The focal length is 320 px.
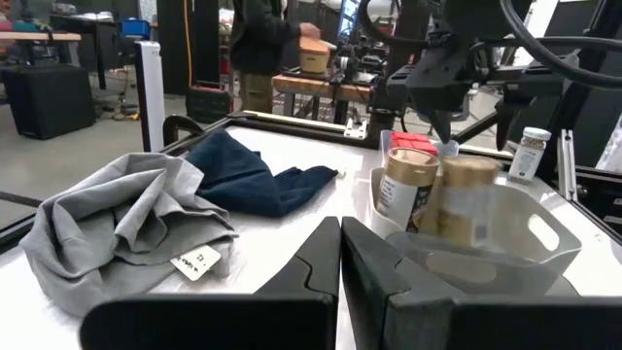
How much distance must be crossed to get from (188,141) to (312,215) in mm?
322

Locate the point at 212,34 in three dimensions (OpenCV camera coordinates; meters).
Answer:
(-1.108, -1.575, 3.440)

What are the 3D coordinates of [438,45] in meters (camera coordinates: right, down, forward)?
(0.123, -0.130, 0.307)

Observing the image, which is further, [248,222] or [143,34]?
[143,34]

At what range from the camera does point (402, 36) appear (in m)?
0.563

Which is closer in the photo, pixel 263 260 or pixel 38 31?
pixel 263 260

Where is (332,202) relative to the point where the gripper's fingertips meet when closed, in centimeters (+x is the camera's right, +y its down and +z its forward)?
(2.0, 1.9, 37.1)

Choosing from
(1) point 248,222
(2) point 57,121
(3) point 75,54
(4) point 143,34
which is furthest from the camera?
(4) point 143,34

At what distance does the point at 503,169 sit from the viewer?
70.5 centimetres

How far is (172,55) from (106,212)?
397.2cm

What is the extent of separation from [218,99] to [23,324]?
346.9cm

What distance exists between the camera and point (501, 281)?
28.7 centimetres

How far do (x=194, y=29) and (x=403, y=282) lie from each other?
4.020 m

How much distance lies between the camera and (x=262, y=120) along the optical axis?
82.8 centimetres

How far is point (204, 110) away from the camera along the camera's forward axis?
3.564 metres

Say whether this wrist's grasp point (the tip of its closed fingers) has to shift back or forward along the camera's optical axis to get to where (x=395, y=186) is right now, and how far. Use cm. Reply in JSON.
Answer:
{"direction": "forward", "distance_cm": 23.3}

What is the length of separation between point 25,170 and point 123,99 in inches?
71.97

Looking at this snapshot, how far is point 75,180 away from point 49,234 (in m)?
2.491

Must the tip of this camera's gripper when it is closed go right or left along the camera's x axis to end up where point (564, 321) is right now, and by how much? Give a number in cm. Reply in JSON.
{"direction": "right", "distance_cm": 1.8}

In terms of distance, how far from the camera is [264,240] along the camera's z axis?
0.375m

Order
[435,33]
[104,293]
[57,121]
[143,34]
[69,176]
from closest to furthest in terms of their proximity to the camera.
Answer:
[104,293], [435,33], [69,176], [57,121], [143,34]

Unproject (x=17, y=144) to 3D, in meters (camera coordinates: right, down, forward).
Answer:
(-2.550, -0.289, 2.691)

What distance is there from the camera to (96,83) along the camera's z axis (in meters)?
4.000

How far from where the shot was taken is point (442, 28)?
1.006ft

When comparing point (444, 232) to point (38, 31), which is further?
point (38, 31)

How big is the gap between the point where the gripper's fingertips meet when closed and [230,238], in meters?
0.252

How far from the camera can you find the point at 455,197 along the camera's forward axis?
1.120 feet
